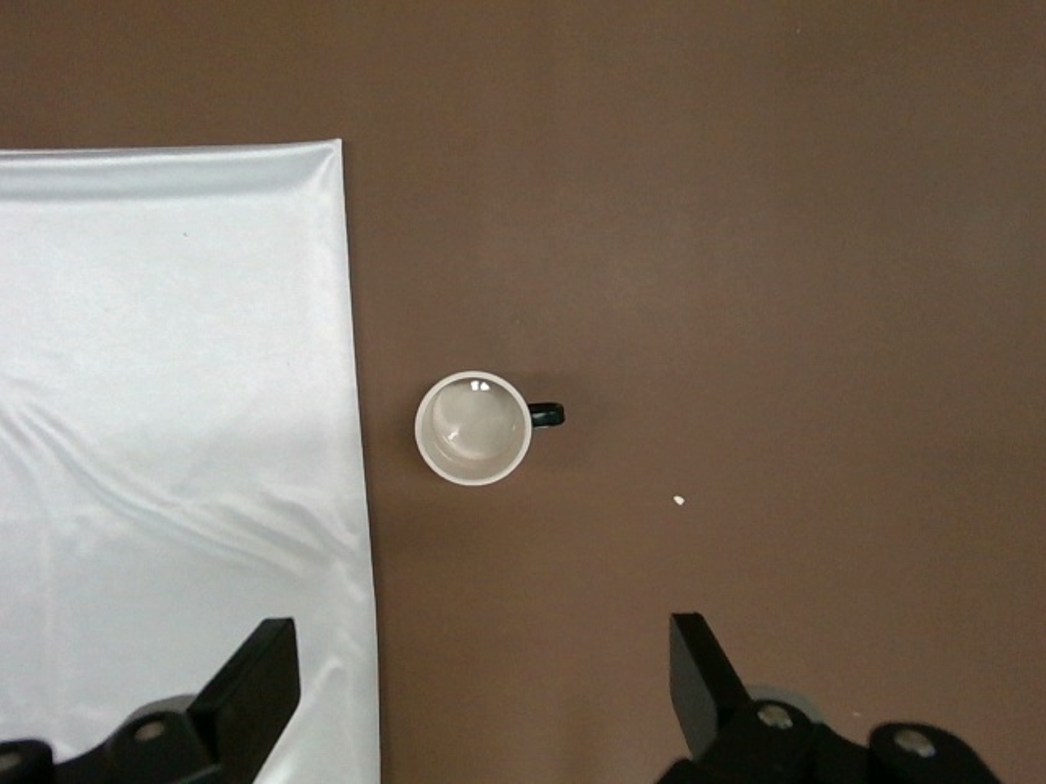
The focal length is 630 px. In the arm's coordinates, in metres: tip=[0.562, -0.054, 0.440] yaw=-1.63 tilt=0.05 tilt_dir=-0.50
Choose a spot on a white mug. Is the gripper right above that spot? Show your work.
White mug: pixel (471, 430)
Going straight down, the gripper lands at: (501, 423)
Gap right in the image ~ -0.029 m
Gap up in the image ~ -0.006 m
Image right, in the arm's axes = (cos(yaw), sin(yaw)) = (cos(-1.63), sin(-1.63)) = (-0.059, -0.998)
Image up, in the arm's axes = (-sin(yaw), cos(yaw)) = (0.998, -0.059)
Move = gap right * image right + gap up * image up = -0.029 * (-0.059, -0.998) + (-0.006) * (0.998, -0.059) = (-0.004, 0.029) m
New position = tip + move = (0.562, -0.054) + (-0.004, 0.029) = (0.558, -0.025) m
Length of the move = sqrt((-0.004)**2 + 0.029**2) = 0.029 m
Lined up (within 0.02 m)? 0.029 >= 0.02, so no
